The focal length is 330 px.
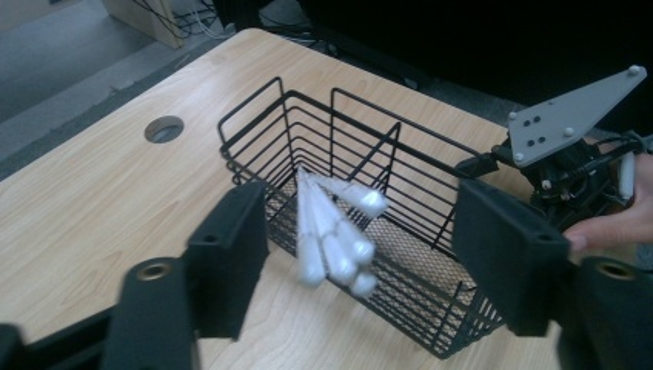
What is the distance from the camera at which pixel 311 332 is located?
0.281 meters

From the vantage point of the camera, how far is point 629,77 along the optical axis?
219 mm

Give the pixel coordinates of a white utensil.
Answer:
(331, 235)

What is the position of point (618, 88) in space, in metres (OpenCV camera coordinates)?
(0.195, -0.063, 0.220)

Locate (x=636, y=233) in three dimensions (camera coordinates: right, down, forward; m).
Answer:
(0.219, 0.035, 0.233)

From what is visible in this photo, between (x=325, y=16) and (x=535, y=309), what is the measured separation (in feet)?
5.070

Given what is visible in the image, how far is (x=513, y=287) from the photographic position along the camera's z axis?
0.237 ft

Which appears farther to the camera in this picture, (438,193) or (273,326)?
(438,193)

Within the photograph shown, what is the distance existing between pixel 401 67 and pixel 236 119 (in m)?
1.090

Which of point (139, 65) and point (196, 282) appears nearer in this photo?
point (196, 282)

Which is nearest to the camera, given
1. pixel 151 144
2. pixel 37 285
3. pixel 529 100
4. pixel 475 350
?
pixel 475 350

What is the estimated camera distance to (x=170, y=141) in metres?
0.415

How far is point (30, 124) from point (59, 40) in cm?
61.5

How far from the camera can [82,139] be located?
417 mm

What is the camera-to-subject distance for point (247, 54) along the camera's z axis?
52.6 centimetres

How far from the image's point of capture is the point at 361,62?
4.906 ft

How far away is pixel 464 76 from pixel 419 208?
3.444ft

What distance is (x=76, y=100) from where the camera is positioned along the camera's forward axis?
53.85 inches
